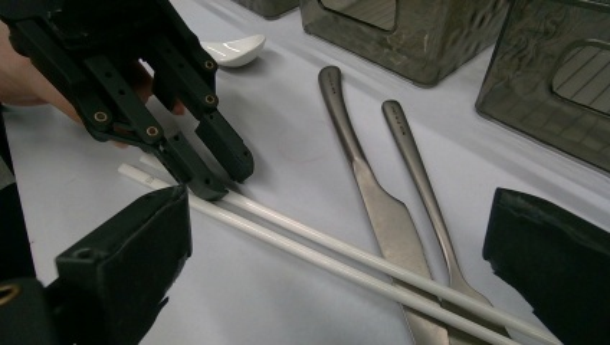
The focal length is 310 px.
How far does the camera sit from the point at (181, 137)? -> About 160 millimeters.
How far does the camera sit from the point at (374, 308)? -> About 135 millimeters.
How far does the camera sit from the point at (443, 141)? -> About 191 millimeters.
